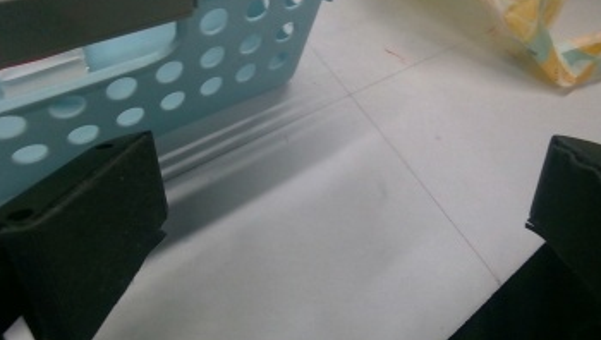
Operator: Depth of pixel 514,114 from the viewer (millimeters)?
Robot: 199
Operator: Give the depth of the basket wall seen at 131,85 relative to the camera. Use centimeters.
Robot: 11.5
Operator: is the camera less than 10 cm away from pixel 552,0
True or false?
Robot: False
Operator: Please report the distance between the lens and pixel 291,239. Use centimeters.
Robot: 14.2
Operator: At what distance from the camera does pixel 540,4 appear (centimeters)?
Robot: 19.0
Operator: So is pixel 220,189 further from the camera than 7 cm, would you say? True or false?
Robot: True
